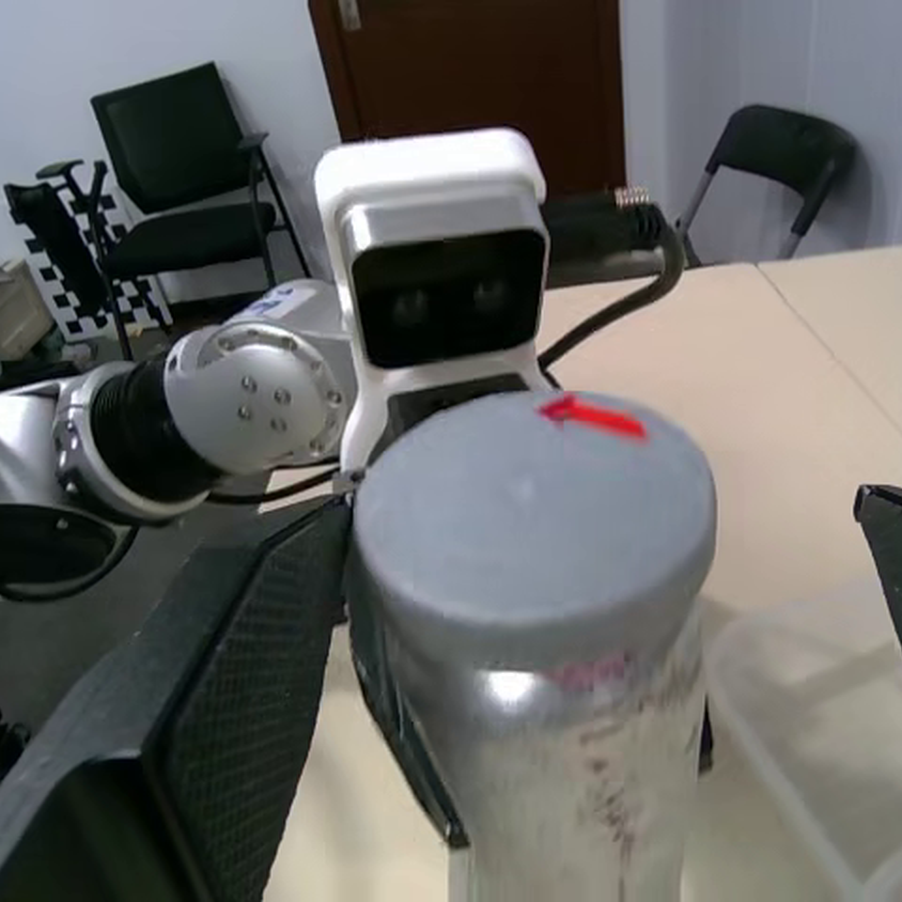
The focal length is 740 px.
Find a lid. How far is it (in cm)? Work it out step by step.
Location: (536, 527)
Endpoints: (356, 530), (713, 530)
Size in the image = 713 - 356 = 357 px
Physical size ≈ 4.4 cm
Distance = focal length × physical size / size in the image = 740 × 4.4 / 357 = 9.1 cm
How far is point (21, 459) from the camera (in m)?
0.283
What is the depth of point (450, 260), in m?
0.153
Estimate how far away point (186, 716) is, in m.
0.058
